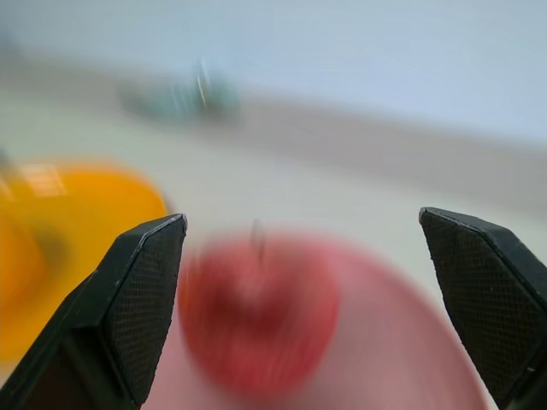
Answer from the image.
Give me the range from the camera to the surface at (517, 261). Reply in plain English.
6.6 centimetres or so.
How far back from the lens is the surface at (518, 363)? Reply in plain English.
The camera is 6.3 centimetres from the surface at (518, 363).
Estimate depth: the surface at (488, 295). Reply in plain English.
Roughly 7.1 centimetres.
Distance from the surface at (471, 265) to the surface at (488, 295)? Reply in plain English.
Somewhere around 0.8 centimetres.
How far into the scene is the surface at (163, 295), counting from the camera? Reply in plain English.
Depth: 8.4 centimetres.
